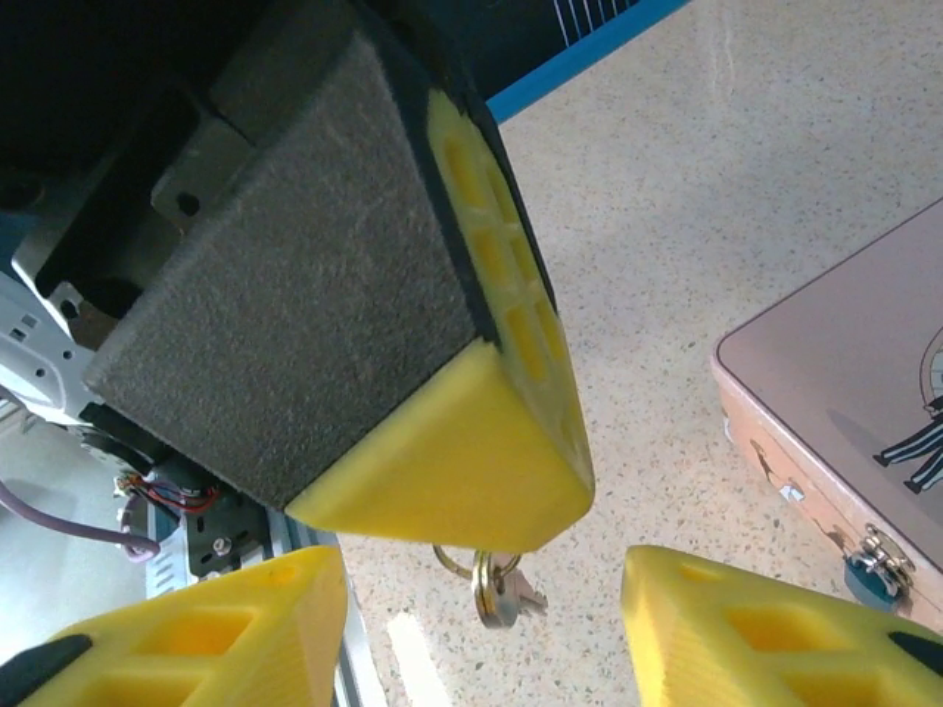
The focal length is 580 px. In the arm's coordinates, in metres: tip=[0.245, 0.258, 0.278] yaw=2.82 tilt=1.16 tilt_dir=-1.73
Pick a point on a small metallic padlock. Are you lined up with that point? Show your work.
Small metallic padlock: pixel (880, 566)
Spot straight below the gripper: (482, 573)
Gap right in the picture ~ 0.108 m
Gap up in the picture ~ 0.054 m
Picture right, in the arm's axes = (cos(yaw), sin(yaw)) = (cos(2.82), sin(2.82)) = (-0.949, 0.316)
Picture up, in the arm's axes = (-sin(yaw), cos(yaw)) = (-0.316, -0.949)
Move = gap right * picture right + gap up * picture up = 0.108 * (-0.949, 0.316) + 0.054 * (-0.316, -0.949) = (-0.120, -0.017) m
Target = tip + move = (0.245, 0.258) + (-0.120, -0.017) = (0.125, 0.241) m
Length of the move = sqrt((-0.120)**2 + (-0.017)**2) = 0.121 m
Lined up (within 0.02 m)? 0.121 >= 0.02, so no
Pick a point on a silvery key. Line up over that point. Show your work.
Silvery key: pixel (495, 584)
Spot straight below the gripper: (482, 573)
Gap right in the picture ~ 0.001 m
Gap up in the picture ~ -0.001 m
Picture right, in the arm's axes = (cos(yaw), sin(yaw)) = (cos(2.82), sin(2.82)) = (-0.949, 0.316)
Picture up, in the arm's axes = (-sin(yaw), cos(yaw)) = (-0.316, -0.949)
Move = gap right * picture right + gap up * picture up = 0.001 * (-0.949, 0.316) + (-0.001) * (-0.316, -0.949) = (-0.001, 0.001) m
Target = tip + move = (0.245, 0.258) + (-0.001, 0.001) = (0.244, 0.259) m
Length of the move = sqrt((-0.001)**2 + 0.001**2) = 0.001 m
Already lined up (within 0.02 m)? 0.001 < 0.02, so yes
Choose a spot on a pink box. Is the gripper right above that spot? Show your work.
Pink box: pixel (862, 391)
Spot straight below the gripper: (482, 573)
Gap right in the picture ~ 0.124 m
Gap up in the picture ~ 0.122 m
Picture right, in the arm's axes = (cos(yaw), sin(yaw)) = (cos(2.82), sin(2.82)) = (-0.949, 0.316)
Picture up, in the arm's axes = (-sin(yaw), cos(yaw)) = (-0.316, -0.949)
Move = gap right * picture right + gap up * picture up = 0.124 * (-0.949, 0.316) + 0.122 * (-0.316, -0.949) = (-0.156, -0.077) m
Target = tip + move = (0.245, 0.258) + (-0.156, -0.077) = (0.089, 0.181) m
Length of the move = sqrt((-0.156)**2 + (-0.077)**2) = 0.174 m
Lined up (within 0.02 m)? 0.174 >= 0.02, so no
